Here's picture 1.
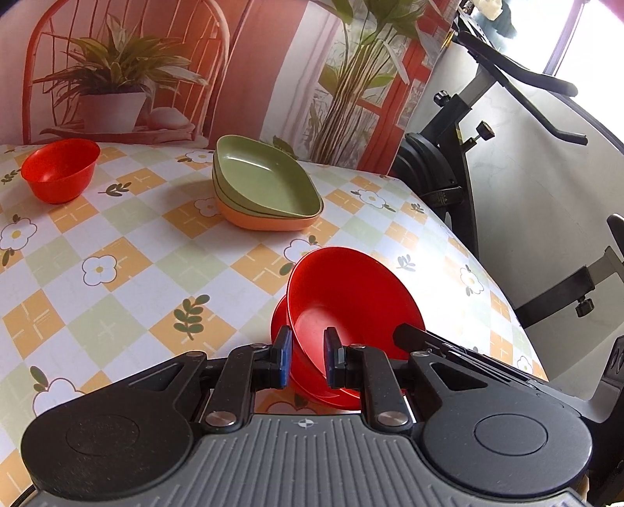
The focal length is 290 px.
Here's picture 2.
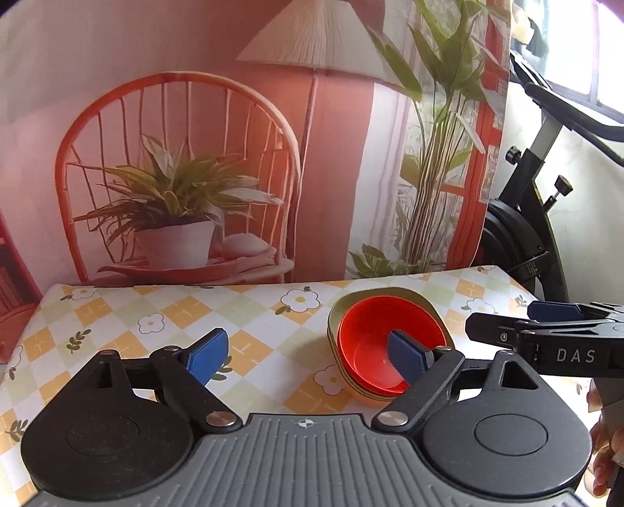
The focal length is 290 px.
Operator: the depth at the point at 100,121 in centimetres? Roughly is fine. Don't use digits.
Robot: Twenty-nine centimetres.
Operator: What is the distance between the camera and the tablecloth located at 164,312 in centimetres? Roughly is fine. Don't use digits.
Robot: Thirty-nine centimetres.
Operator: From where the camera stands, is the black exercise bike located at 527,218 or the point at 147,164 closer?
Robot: The point at 147,164.
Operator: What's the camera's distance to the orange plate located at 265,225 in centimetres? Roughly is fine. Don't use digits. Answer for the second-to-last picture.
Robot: Thirty-four centimetres.
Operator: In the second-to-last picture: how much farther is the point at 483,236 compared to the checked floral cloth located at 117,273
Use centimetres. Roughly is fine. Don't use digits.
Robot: Seventy centimetres.
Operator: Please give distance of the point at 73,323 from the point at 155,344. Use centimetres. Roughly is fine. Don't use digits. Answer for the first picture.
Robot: Eight centimetres.
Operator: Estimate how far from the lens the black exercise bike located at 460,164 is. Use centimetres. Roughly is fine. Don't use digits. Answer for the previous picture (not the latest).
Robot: Seventy-two centimetres.
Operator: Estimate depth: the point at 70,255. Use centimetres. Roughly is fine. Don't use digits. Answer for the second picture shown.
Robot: Forty centimetres.
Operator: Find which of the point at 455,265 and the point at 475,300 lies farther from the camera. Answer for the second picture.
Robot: The point at 455,265.
